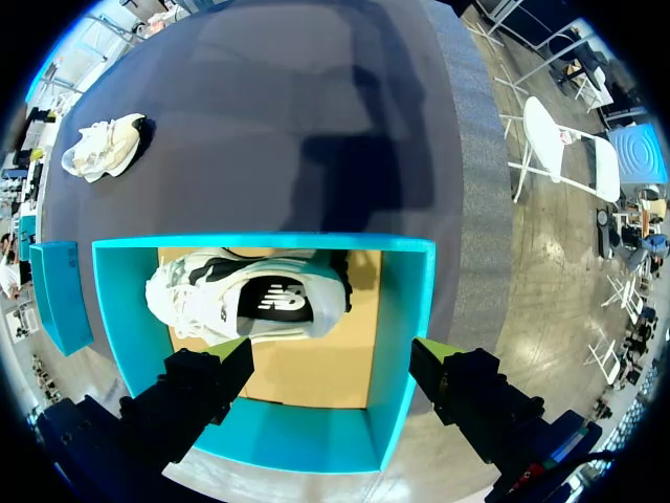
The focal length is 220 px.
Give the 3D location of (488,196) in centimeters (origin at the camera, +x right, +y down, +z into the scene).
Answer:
(24.7, -9.6, 28.0)

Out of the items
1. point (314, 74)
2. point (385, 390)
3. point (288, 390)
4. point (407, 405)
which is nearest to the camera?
point (407, 405)

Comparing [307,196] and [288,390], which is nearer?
[307,196]

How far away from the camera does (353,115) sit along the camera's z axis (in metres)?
0.264

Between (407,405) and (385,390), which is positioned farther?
(385,390)

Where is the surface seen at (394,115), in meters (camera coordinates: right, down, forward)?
(0.088, -0.203, 0.264)

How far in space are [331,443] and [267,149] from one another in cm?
43.0

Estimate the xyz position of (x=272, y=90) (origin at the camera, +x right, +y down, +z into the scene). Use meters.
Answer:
(-0.091, -0.252, 0.257)

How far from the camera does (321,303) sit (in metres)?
0.175

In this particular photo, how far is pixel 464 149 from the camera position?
0.886 ft

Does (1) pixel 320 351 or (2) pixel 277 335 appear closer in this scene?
(2) pixel 277 335

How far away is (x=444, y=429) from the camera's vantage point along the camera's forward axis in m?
1.248

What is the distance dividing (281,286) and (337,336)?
4.52 inches

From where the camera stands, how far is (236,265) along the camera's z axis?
0.745 ft

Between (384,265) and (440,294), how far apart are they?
103mm

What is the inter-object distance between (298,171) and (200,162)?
0.159 metres

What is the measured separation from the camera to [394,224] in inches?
11.14

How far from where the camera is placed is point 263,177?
0.902 ft

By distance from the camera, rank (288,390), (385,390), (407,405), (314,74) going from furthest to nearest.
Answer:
(288,390) > (314,74) > (385,390) > (407,405)

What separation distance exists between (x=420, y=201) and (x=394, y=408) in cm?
25.7

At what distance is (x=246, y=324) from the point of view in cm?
22.6

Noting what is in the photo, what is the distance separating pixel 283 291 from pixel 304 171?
0.156m

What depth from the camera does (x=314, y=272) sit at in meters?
0.193
